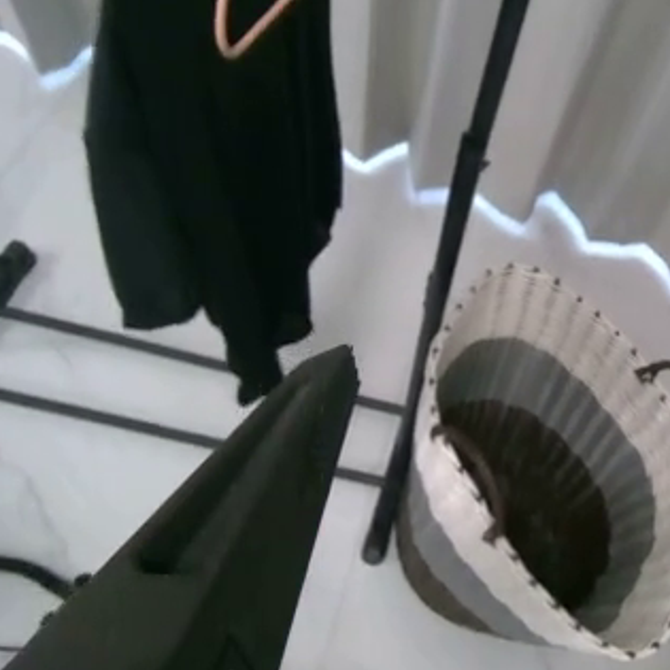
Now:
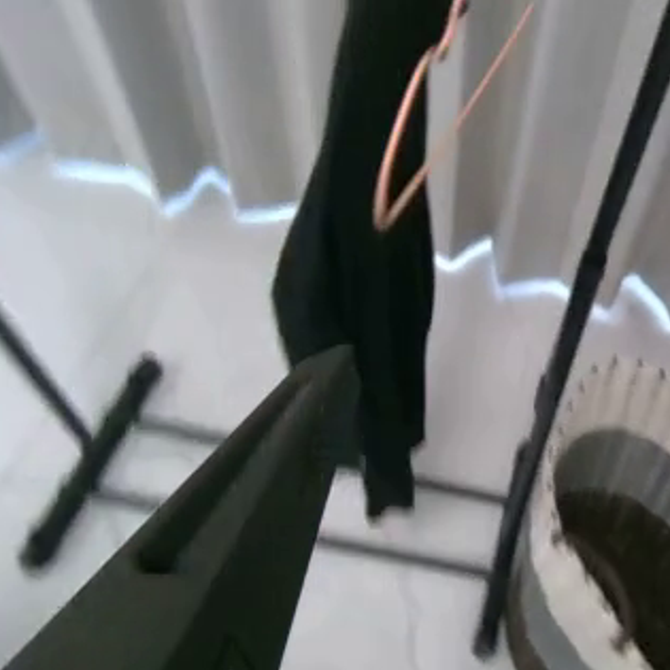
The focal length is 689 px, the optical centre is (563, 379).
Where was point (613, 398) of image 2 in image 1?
[509, 306]
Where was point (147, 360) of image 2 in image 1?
[18, 250]
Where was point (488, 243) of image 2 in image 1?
[404, 148]
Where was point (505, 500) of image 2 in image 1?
[402, 410]
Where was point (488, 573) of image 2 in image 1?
[381, 481]
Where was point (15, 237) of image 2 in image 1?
out of view
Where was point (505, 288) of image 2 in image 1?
[418, 193]
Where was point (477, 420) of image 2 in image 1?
[379, 330]
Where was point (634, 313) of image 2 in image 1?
[550, 231]
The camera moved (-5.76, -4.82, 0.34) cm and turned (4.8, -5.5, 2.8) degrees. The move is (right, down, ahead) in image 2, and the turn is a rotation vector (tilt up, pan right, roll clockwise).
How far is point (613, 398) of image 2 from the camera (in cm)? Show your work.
Match in image 1: (509, 306)
Lens distortion: small
Without the rotation = (509, 306) rotated by (-4.8, 5.5, -2.8) degrees = (573, 365)
Parallax in x = 573 − 613 = -40 px
Pixels from centre = 573 − 563 = 10 px
Depth = (focal length × move right − pixels from centre × move ahead) ÷ parallax = (689 × (-5.76) − 10 × 0.34) ÷ (-40) = (-3968.64 − 3.4) ÷ (-40) = -3972.04 ÷ (-40) = 99.3 cm
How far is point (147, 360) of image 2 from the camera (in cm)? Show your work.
Match in image 1: (18, 250)
Lens distortion: too large to triangulate
Depth ≈ 121.4 cm
